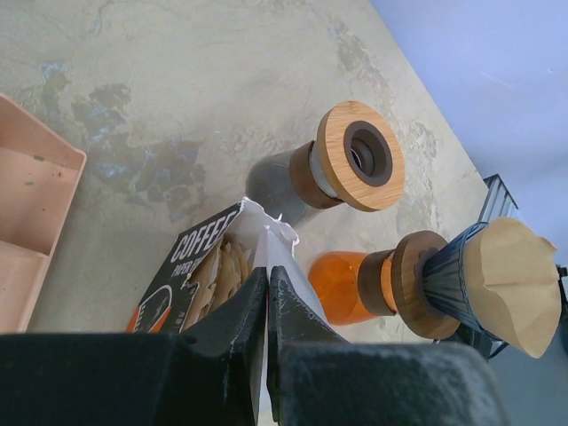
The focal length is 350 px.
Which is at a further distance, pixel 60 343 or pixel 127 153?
pixel 127 153

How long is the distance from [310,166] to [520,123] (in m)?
0.582

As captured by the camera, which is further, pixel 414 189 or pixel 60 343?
pixel 414 189

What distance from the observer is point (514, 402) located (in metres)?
0.604

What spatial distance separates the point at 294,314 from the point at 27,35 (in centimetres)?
35.9

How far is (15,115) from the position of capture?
0.221m

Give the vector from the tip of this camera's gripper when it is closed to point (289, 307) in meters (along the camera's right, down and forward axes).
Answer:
(0.009, 0.001, -0.051)

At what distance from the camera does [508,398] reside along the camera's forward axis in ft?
1.952

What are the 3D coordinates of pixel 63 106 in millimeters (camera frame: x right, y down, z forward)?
(-199, -97, 302)

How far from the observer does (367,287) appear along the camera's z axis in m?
0.340

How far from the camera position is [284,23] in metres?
0.489

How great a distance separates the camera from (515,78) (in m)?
0.628

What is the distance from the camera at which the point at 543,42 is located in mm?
574

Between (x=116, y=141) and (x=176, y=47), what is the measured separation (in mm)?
136

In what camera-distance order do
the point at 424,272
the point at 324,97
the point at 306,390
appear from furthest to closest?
the point at 324,97 > the point at 424,272 > the point at 306,390

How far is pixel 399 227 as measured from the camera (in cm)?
53.6

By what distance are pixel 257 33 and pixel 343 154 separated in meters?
0.272

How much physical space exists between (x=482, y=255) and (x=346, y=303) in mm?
165

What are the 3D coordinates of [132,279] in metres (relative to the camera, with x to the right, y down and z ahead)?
(-0.138, 0.056, 0.304)

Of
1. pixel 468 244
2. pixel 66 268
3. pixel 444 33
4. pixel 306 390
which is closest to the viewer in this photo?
pixel 306 390

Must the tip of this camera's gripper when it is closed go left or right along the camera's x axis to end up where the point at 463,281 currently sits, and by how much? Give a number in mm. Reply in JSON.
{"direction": "right", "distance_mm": 136}

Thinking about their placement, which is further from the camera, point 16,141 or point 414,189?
point 414,189

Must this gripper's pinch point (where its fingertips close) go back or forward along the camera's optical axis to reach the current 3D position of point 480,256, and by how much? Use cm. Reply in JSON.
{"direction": "forward", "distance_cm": 9.0}

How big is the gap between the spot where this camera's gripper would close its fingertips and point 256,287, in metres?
0.034

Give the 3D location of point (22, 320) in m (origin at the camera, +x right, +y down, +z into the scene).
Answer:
(-0.174, 0.069, 0.224)

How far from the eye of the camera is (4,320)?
8.97 inches

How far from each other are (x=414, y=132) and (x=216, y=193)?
1.362ft
